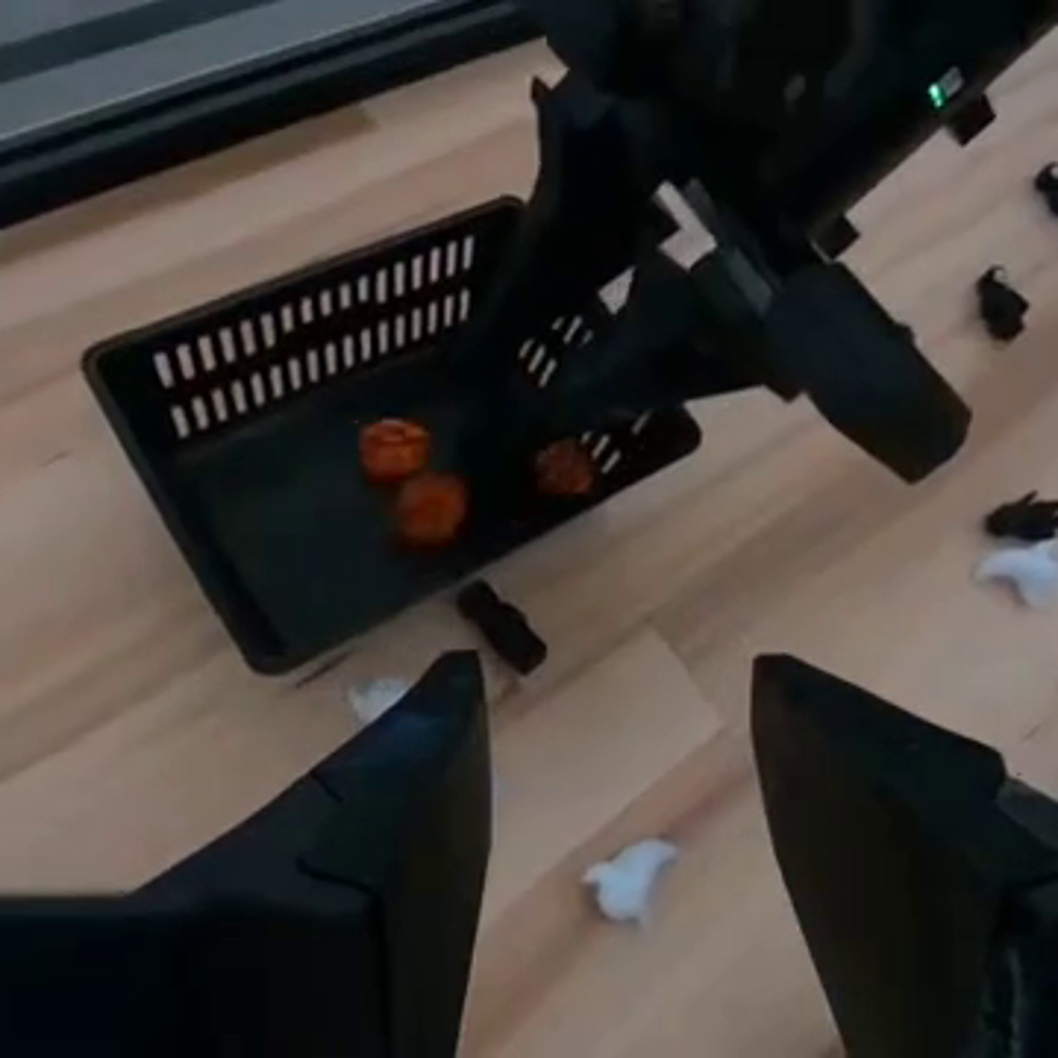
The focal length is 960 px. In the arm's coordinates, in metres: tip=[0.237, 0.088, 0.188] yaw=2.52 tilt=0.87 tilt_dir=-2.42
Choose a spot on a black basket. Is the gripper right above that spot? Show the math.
Black basket: at (242, 386)
Spot straight below the gripper: (419, 910)
Gap right in the picture ≈ -0.072 m
Gap up in the picture ≈ 0.159 m
Picture right, in the arm's axes = (cos(yaw), sin(yaw)) = (cos(2.52), sin(2.52)) = (-0.813, 0.582)
Picture up, in the arm's axes = (-sin(yaw), cos(yaw)) = (-0.582, -0.813)
Move = gap right * picture right + gap up * picture up = -0.072 * (-0.813, 0.582) + 0.159 * (-0.582, -0.813) = (-0.034, -0.171) m
Target = tip + move = (0.237, 0.088) + (-0.034, -0.171) = (0.203, -0.083) m
Distance to move = sqrt((-0.034)^2 + (-0.171)^2) = 0.174 m
Lined up (within 0.02 m)? 0.174 >= 0.02, so no
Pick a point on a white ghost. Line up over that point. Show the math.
White ghost: at (621, 880)
Spot straight below the gripper: (419, 910)
Gap right in the picture ≈ 0.059 m
Gap up in the picture ≈ 0.009 m
Picture right, in the arm's axes = (cos(yaw), sin(yaw)) = (cos(2.52), sin(2.52)) = (-0.813, 0.582)
Picture up, in the arm's axes = (-sin(yaw), cos(yaw)) = (-0.582, -0.813)
Move = gap right * picture right + gap up * picture up = 0.059 * (-0.813, 0.582) + 0.009 * (-0.582, -0.813) = (-0.053, 0.027) m
Target = tip + move = (0.237, 0.088) + (-0.053, 0.027) = (0.184, 0.115) m
Distance to move = sqrt((-0.053)^2 + 0.027^2) = 0.059 m
Lined up before the move (within 0.02 m)? 0.059 >= 0.02, so no
